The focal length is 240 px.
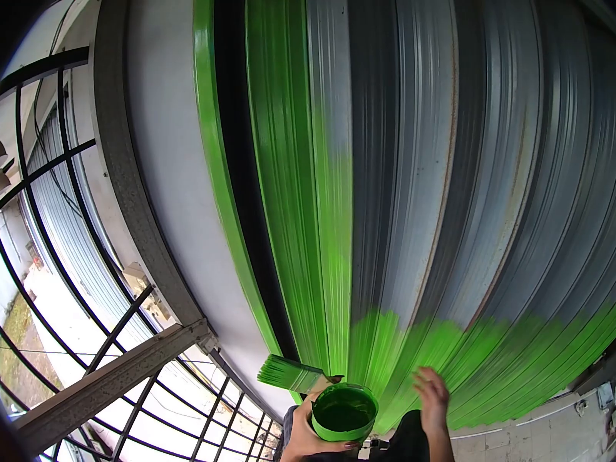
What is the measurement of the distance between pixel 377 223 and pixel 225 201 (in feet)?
0.944

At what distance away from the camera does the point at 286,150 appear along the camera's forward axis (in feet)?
1.351

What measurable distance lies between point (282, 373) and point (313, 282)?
337 mm

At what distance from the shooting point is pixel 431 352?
2.030 feet

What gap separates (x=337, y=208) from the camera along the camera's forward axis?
432 mm

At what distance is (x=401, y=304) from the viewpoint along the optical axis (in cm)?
52.5

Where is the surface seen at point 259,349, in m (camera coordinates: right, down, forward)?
(-0.170, 0.391, 0.708)

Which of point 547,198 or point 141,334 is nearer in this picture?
point 547,198

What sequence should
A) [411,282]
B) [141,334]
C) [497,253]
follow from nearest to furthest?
[497,253] < [411,282] < [141,334]

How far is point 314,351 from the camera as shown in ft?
2.439

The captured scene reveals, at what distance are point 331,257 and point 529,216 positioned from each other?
0.478 meters

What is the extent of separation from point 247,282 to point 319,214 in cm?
21.7

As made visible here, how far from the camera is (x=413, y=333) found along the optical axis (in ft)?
1.798

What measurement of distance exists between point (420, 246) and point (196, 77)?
0.502m

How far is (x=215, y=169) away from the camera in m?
0.374

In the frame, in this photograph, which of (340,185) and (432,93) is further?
(340,185)

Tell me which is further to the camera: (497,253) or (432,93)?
(497,253)

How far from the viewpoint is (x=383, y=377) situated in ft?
2.391

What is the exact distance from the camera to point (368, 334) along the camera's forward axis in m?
0.656

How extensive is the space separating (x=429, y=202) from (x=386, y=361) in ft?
1.872

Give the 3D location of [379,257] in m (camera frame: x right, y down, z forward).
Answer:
(0.156, 0.058, 0.505)

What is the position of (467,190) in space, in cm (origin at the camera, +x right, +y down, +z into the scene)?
(29.5, -7.9, 36.8)

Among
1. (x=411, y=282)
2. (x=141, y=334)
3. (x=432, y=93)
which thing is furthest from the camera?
(x=141, y=334)
